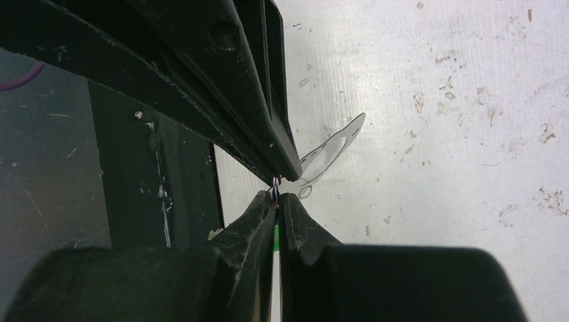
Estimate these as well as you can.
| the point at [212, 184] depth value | 32.9 cm |
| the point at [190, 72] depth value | 9.4 cm |
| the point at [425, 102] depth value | 30.6 cm |
